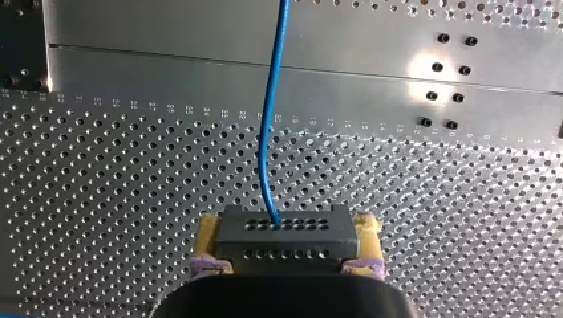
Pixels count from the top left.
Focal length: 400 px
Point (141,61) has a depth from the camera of 0.43 m.
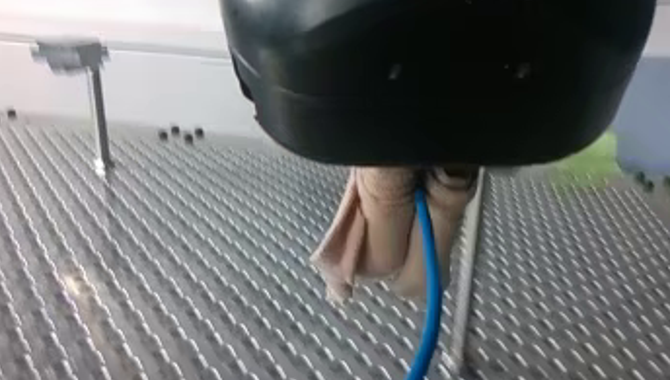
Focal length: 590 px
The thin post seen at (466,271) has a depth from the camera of 0.28 m.
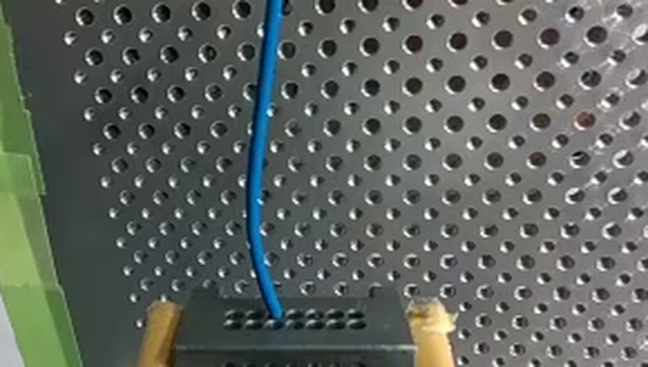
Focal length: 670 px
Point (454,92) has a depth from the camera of 0.33 m.
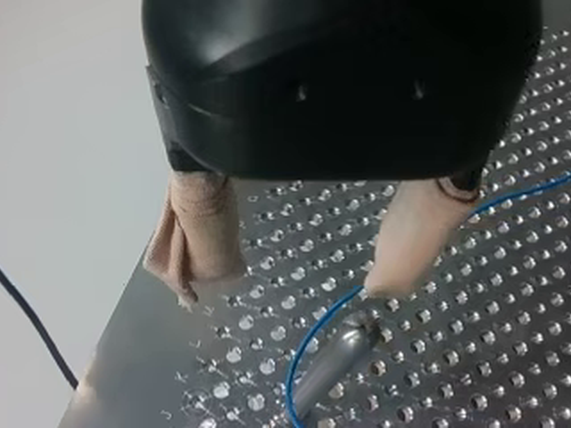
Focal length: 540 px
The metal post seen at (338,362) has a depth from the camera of 0.17 m.
